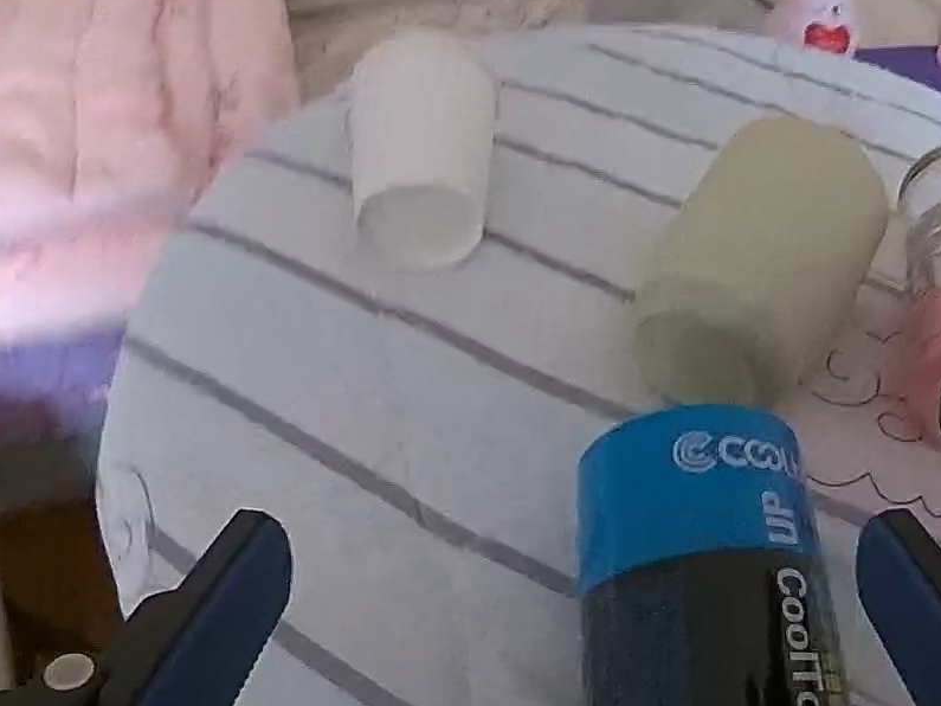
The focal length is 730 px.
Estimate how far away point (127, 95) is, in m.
0.76
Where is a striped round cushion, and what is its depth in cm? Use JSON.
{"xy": [373, 432], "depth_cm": 24.3}
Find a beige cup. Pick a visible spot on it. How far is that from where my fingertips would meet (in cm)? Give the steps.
Where the fingertips would meet: pixel (568, 502), depth: about 13.1 cm
Beige cup: pixel (754, 274), depth: about 22.9 cm
Ahead = object depth - fingertip depth = 22.9 - 13.1 = 9.8 cm
Right of the fingertips: about 5.9 cm
Down from the fingertips: about -4.7 cm
Straight-line distance = sqrt(ahead^2 + right^2 + down^2) = sqrt(9.8^2 + 5.9^2 + (-4.7)^2) = 12.4 cm
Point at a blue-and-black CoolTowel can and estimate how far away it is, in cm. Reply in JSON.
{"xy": [710, 635], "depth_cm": 14.2}
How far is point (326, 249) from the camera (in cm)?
31.0
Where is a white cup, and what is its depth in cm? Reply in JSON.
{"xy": [418, 160], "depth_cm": 27.6}
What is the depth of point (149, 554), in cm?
20.2
